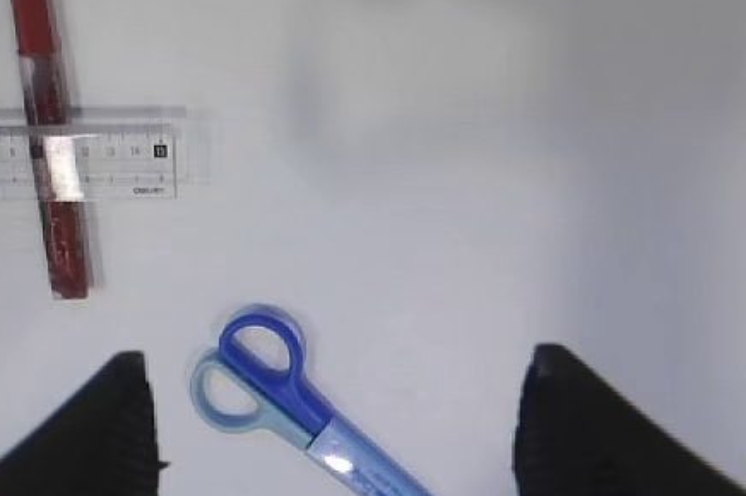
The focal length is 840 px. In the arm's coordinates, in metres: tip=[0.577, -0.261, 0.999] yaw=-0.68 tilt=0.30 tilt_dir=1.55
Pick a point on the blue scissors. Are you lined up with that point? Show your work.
Blue scissors: pixel (320, 430)
Where the gripper would land: (419, 163)
Error right in the picture ~ -0.035 m
Error up in the picture ~ -0.105 m
Picture right, in the arm's axes = (cos(yaw), sin(yaw)) = (cos(-0.68), sin(-0.68)) = (0.778, -0.629)
Picture up, in the arm's axes = (-sin(yaw), cos(yaw)) = (0.629, 0.778)
Move = error right * picture right + error up * picture up = -0.035 * (0.778, -0.629) + (-0.105) * (0.629, 0.778) = (-0.093, -0.060) m
Goal = tip + move = (0.577, -0.261) + (-0.093, -0.060) = (0.484, -0.321) m
Distance to move = sqrt((-0.093)**2 + (-0.060)**2) = 0.111 m
Lined up (within 0.02 m)? 0.111 >= 0.02, so no
